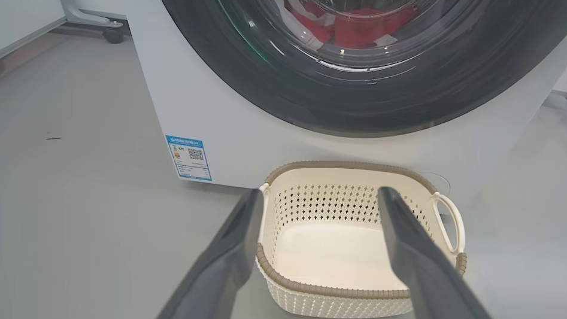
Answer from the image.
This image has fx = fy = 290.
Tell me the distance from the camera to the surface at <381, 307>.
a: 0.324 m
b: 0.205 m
a
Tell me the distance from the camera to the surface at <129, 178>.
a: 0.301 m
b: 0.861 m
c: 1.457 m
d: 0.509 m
d
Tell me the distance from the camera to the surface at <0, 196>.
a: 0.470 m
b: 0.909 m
a
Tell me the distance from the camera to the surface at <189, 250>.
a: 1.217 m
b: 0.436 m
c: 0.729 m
b
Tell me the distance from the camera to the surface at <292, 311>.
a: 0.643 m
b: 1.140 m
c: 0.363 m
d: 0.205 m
c
